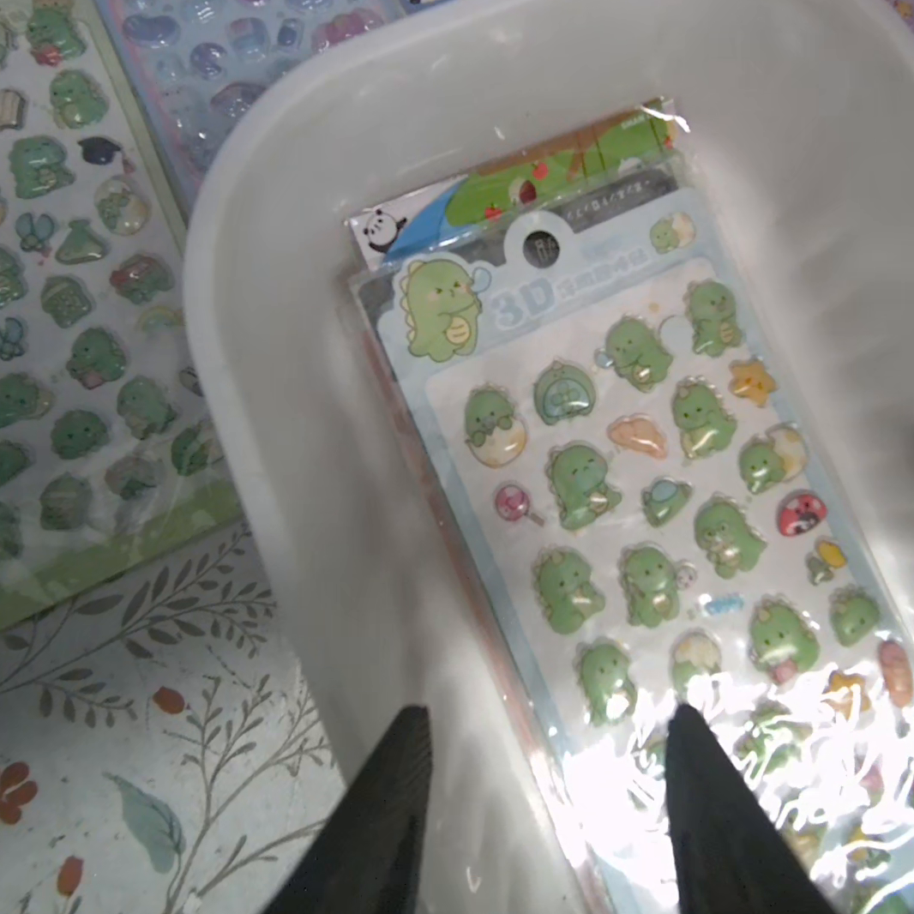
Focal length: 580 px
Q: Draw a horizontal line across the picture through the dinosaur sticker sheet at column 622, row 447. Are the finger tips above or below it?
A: Below.
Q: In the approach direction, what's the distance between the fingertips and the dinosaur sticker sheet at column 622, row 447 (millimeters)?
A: 69 millimeters.
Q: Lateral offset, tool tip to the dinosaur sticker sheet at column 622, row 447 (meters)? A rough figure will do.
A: 0.02 meters to the right.
